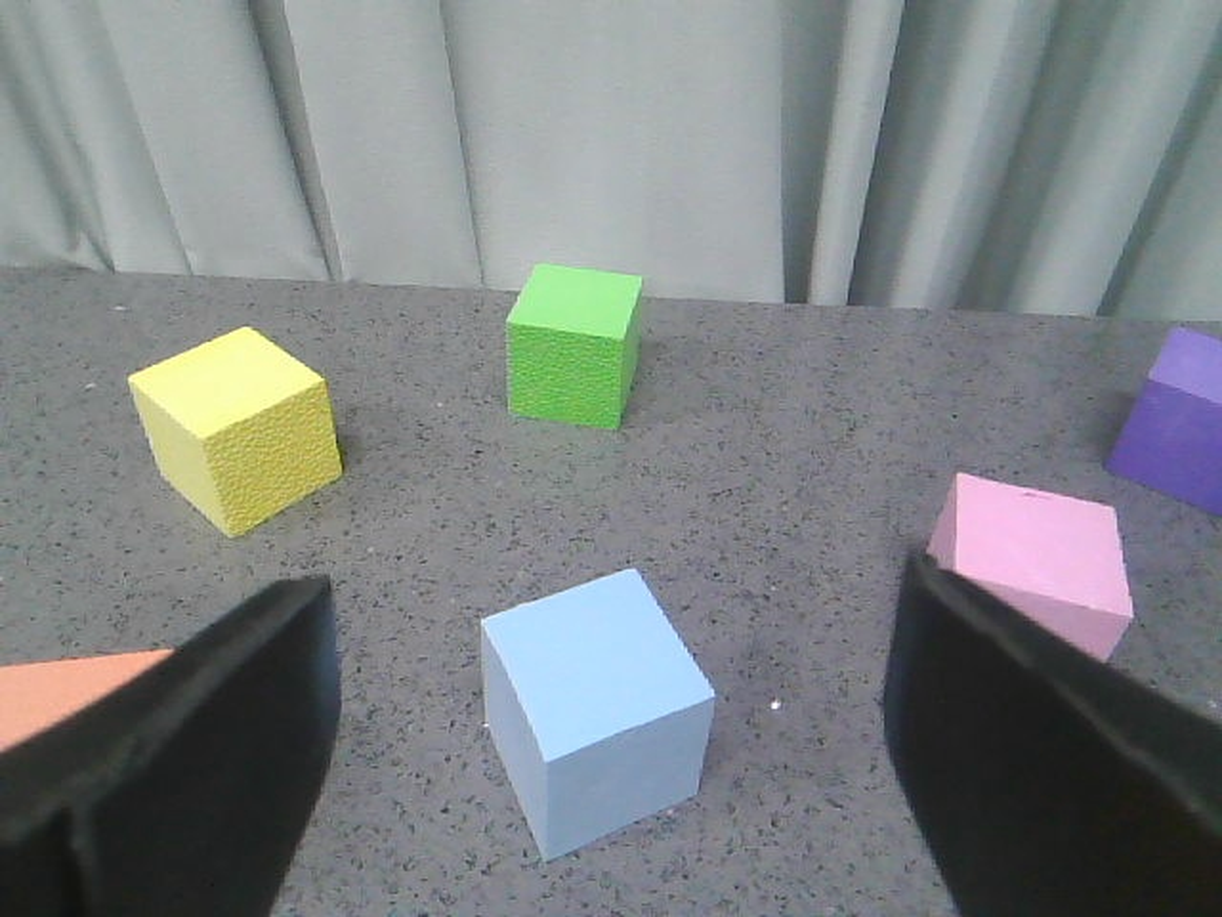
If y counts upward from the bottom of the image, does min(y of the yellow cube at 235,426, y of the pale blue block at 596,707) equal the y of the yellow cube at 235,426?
No
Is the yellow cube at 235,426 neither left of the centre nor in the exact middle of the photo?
No
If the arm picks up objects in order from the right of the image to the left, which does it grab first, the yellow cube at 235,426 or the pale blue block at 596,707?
The pale blue block
